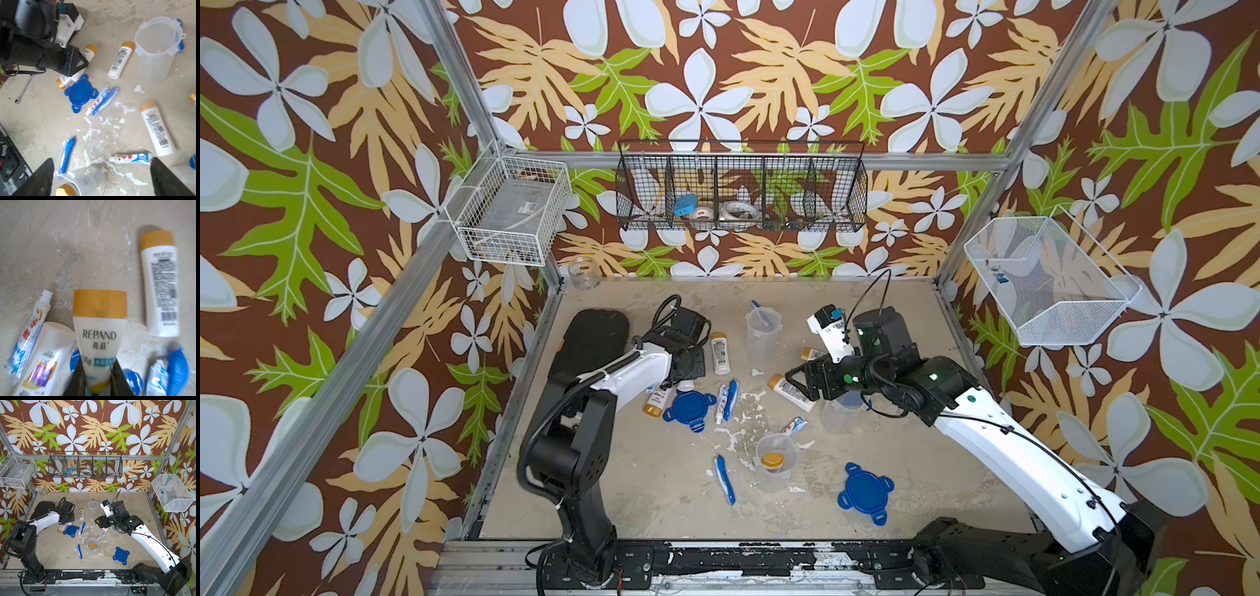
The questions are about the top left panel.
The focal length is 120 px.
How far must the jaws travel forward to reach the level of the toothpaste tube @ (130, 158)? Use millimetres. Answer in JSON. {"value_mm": 132}
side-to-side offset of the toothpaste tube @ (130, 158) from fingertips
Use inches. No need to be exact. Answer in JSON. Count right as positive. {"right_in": 3}
